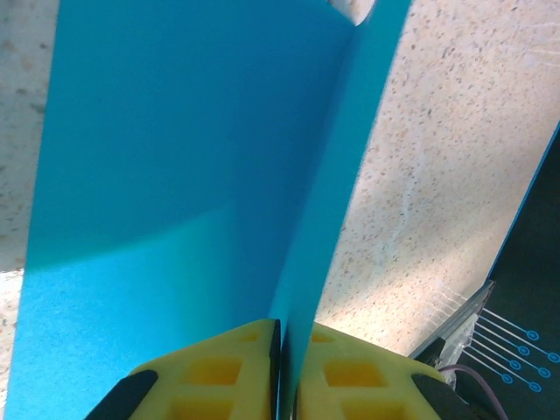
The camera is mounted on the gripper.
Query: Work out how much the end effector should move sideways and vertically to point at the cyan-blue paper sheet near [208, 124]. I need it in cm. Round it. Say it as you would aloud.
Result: left two centimetres and up five centimetres
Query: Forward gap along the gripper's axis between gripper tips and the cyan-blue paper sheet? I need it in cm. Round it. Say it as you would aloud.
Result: four centimetres
